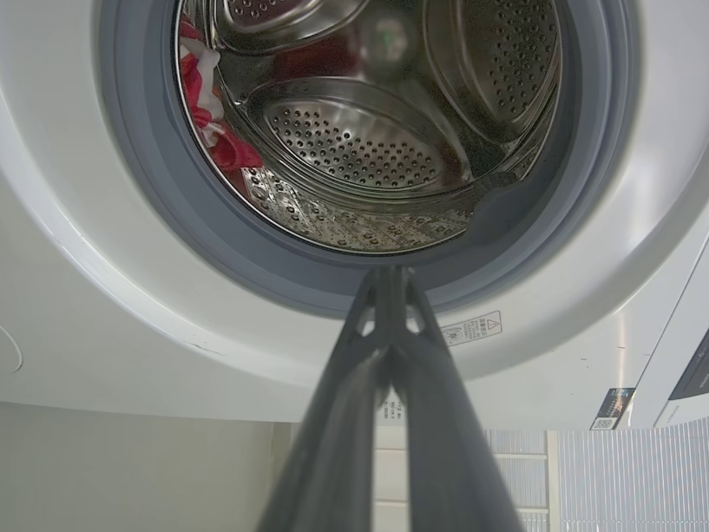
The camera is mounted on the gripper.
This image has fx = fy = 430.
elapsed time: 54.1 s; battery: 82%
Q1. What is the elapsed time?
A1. The elapsed time is 54.1 s.

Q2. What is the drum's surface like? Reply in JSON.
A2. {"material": "metal", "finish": "shiny", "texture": "perforated"}

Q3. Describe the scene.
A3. A gray gripper points toward the open round door of a white front-loading washing machine. Inside the shiny, perforated metal drum, some red and white fabric lies against one side. A gray rubber seal surrounds the opening.

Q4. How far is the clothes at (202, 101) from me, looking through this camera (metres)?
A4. Roughly 0.463 m.

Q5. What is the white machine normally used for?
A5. It is normally used for washing clothes and other laundry.

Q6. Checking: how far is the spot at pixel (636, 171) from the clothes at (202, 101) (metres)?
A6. 0.419 m or so.

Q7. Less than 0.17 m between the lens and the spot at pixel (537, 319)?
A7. no

